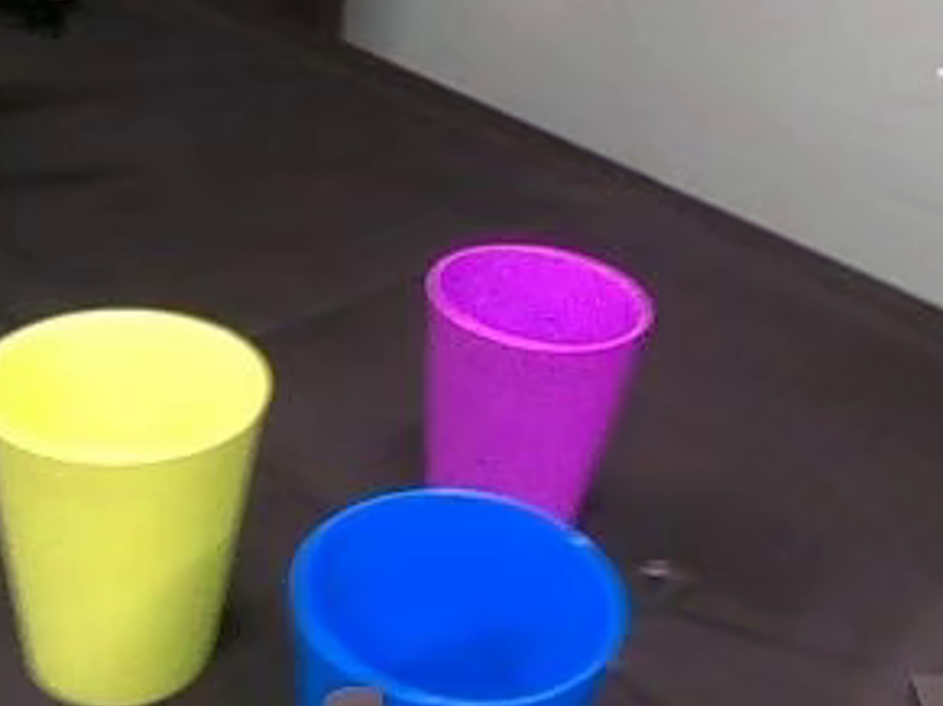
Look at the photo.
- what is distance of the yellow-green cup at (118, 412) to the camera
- Somewhere near 0.317 meters.
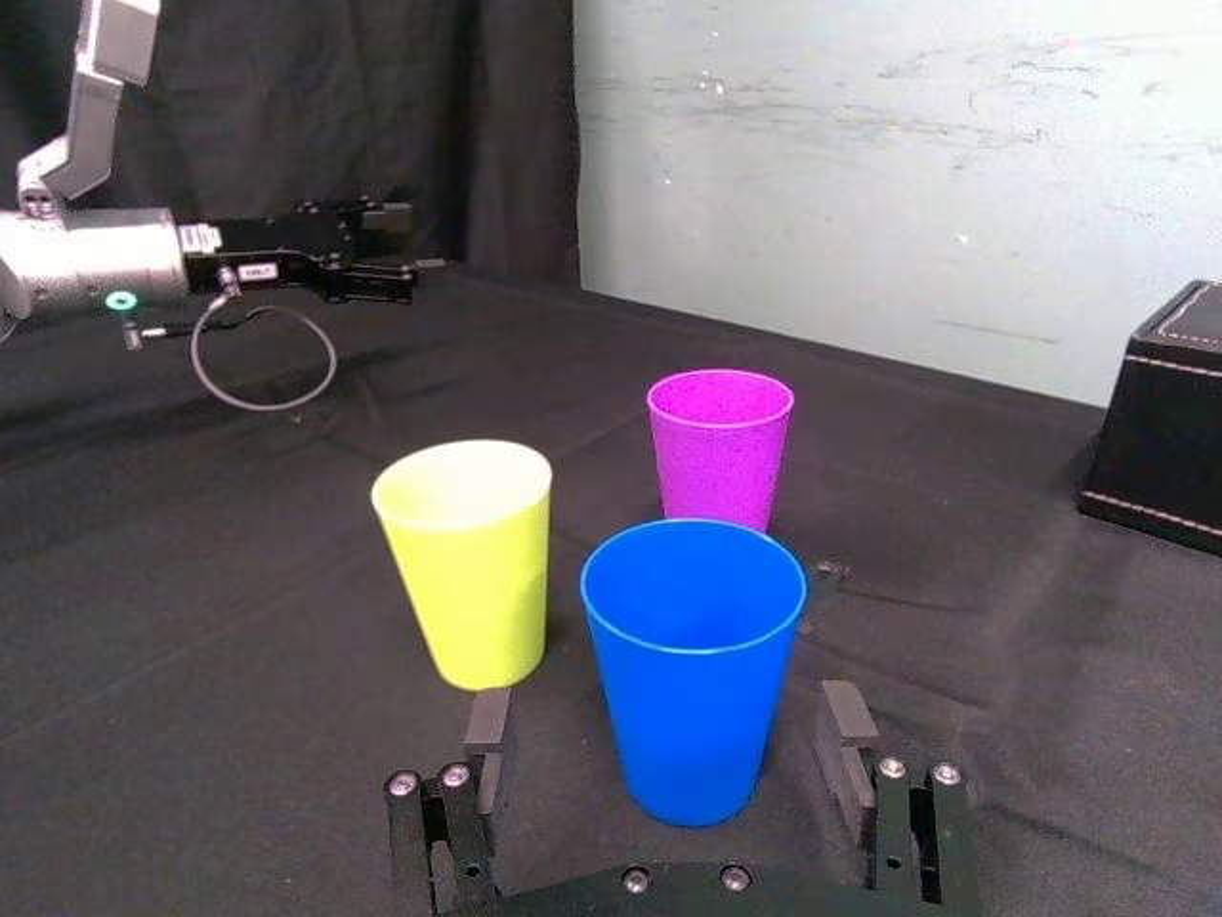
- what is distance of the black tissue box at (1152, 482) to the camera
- Somewhere near 0.356 meters.
